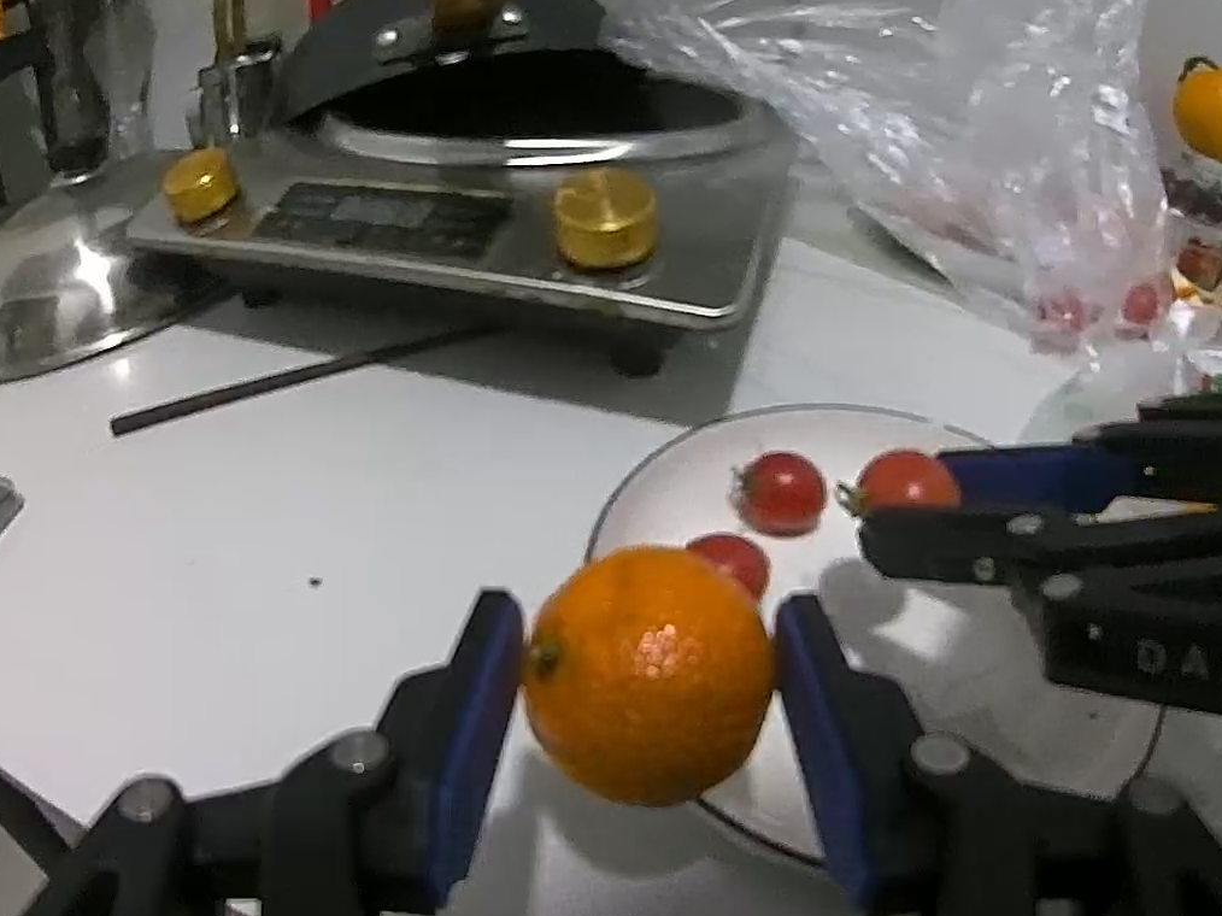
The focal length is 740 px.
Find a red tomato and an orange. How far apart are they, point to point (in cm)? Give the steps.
Red tomato: pixel (777, 491), depth: about 23.9 cm
Orange: pixel (650, 659), depth: about 10.8 cm
Difference across the image: about 4.5 cm
Depth difference = 23.9 - 10.8 = 13.1 cm
Total distance = sqrt(difference across the image^2 + depth difference^2) = sqrt(4.5^2 + 13.1^2) = 13.9 cm
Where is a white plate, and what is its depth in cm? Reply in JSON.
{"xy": [958, 649], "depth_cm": 21.1}
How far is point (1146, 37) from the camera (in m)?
0.533
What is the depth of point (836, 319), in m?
0.403
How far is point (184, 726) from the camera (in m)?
0.175
